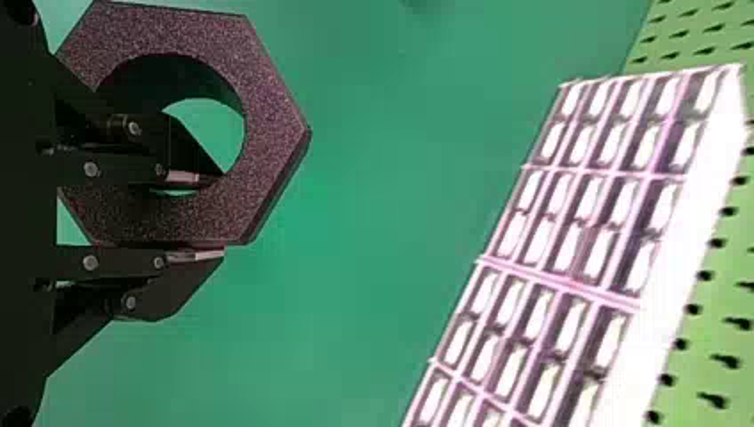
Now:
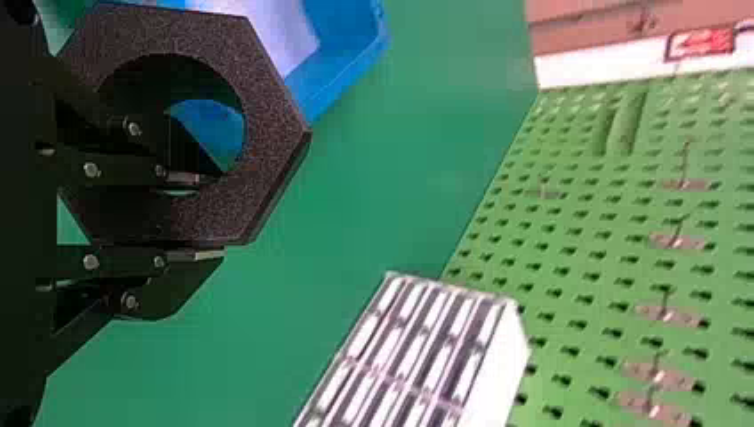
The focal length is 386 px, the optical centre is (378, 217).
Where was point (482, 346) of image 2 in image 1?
[701, 113]
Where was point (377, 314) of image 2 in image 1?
[562, 119]
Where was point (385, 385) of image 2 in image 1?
[586, 175]
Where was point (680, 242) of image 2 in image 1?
out of view
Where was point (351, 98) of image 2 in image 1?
out of view
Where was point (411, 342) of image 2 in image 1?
[608, 134]
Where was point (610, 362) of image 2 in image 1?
out of view
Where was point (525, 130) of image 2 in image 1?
out of view
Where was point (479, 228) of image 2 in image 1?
[657, 27]
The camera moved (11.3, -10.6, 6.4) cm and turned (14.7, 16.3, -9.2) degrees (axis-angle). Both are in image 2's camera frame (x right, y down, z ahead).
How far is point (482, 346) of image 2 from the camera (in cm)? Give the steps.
In image 1: (701, 113)
Lens distortion: small
Corrected for the turn = (701, 113) rotated by (-14.7, -16.3, 9.2) degrees = (546, 258)
Shift in y = 258 - 346 = -88 px
Pixels from centre = 258 - 217 = 41 px
Depth = (focal length × move down - pixels from centre × move ahead) / shift = (386 × (-10.6) - 41 × 6.4) / (-88) = (-4091.6 - 262.4) / (-88) = -4354 / (-88) = 49.5 cm
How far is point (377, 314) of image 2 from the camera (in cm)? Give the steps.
In image 1: (562, 119)
Lens distortion: small
Corrected for the turn = (562, 119) rotated by (-14.7, -16.3, 9.2) degrees = (442, 243)
Shift in y = 243 - 314 = -71 px
Pixels from centre = 243 - 217 = 26 px
Depth = (focal length × move down - pixels from centre × move ahead) / shift = (386 × (-10.6) - 26 × 6.4) / (-71) = (-4091.6 - 166.4) / (-71) = -4258 / (-71) = 60.0 cm
